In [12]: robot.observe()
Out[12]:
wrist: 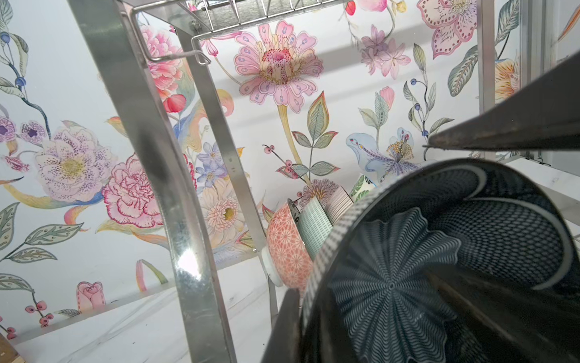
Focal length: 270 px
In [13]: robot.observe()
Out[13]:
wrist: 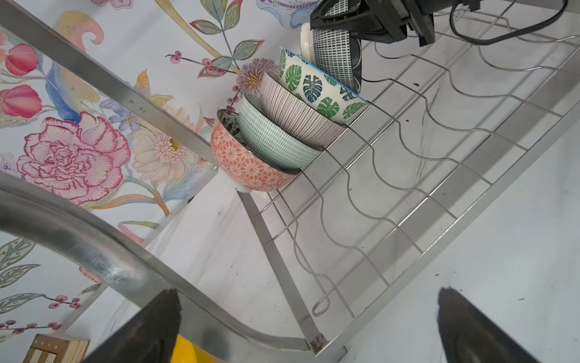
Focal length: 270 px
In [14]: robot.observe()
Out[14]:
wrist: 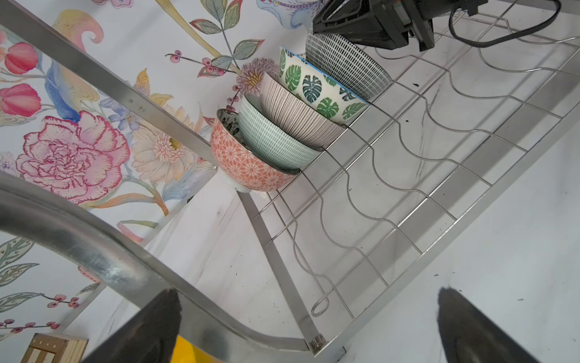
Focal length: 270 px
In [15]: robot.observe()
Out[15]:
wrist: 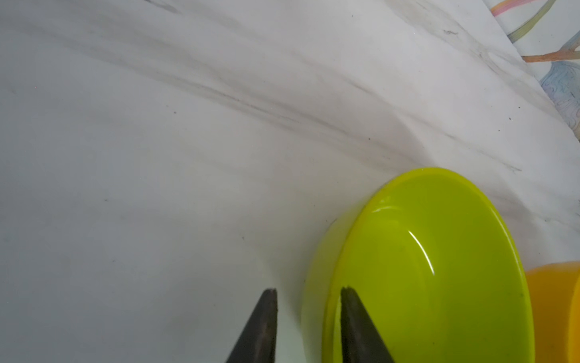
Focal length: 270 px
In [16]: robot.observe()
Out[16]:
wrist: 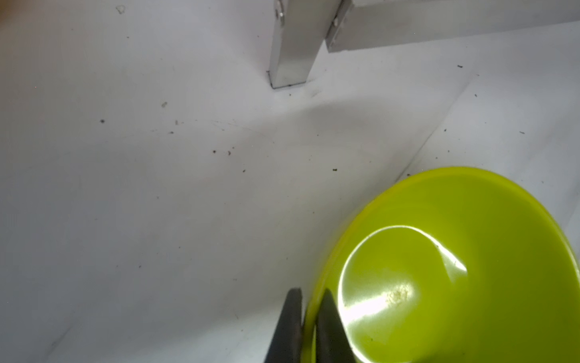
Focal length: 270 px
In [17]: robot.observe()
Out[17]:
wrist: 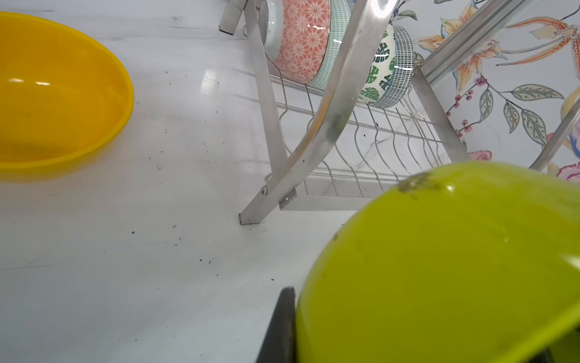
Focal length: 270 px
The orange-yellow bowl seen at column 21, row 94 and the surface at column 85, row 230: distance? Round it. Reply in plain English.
distance from the orange-yellow bowl seen at column 21, row 94 to the surface at column 85, row 230 is roughly 10cm

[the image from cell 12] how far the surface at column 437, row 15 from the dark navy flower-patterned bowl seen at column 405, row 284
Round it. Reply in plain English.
Measured point to point, the surface at column 437, row 15 and the dark navy flower-patterned bowl seen at column 405, row 284 are 51cm apart.

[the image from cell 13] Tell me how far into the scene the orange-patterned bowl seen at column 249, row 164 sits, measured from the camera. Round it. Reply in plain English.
The image puts the orange-patterned bowl seen at column 249, row 164 at a depth of 28cm.

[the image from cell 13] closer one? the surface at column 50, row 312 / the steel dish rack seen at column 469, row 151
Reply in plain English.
Comparing the surface at column 50, row 312 with the steel dish rack seen at column 469, row 151, the nearer to the camera is the steel dish rack seen at column 469, row 151.

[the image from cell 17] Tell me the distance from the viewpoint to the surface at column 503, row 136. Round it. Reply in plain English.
The z-distance from the camera to the surface at column 503, row 136 is 58cm.

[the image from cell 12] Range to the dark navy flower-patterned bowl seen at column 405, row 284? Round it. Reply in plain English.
From the lens, the dark navy flower-patterned bowl seen at column 405, row 284 is about 12cm away.

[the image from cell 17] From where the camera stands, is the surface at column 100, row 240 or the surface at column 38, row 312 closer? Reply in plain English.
Of the surface at column 100, row 240 and the surface at column 38, row 312, the one in front from the camera's view is the surface at column 38, row 312.

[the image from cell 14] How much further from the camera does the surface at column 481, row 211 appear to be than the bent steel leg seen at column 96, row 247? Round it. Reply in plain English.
Along the optical axis, the surface at column 481, row 211 is offset behind the bent steel leg seen at column 96, row 247 by 10cm.

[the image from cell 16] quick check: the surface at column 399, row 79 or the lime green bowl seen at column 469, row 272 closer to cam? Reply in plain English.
Of the surface at column 399, row 79 and the lime green bowl seen at column 469, row 272, the shallower in depth is the lime green bowl seen at column 469, row 272.

